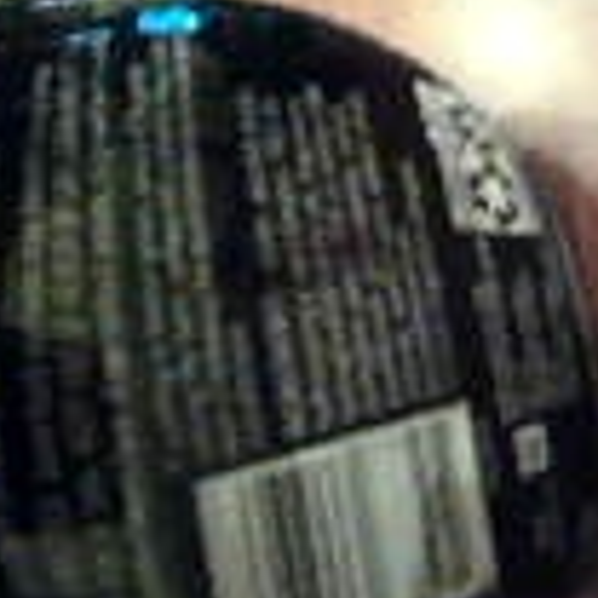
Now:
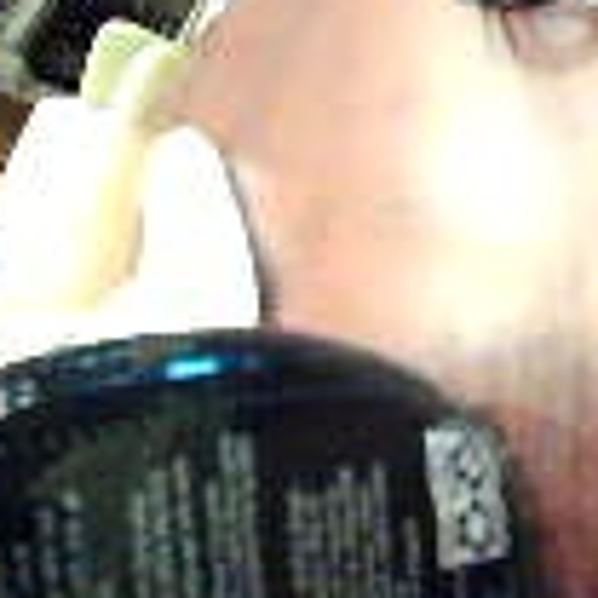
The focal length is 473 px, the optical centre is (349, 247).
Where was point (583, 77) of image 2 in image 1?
out of view
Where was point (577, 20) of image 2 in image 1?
out of view
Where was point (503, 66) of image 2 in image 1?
out of view
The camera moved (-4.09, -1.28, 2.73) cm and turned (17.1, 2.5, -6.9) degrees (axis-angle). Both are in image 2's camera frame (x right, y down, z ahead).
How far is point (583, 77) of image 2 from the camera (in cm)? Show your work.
Match in image 1: out of view, so can't triangulate
Depth ~ 12.0 cm
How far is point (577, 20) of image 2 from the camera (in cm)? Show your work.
Match in image 1: out of view, so can't triangulate
Depth ~ 13.1 cm
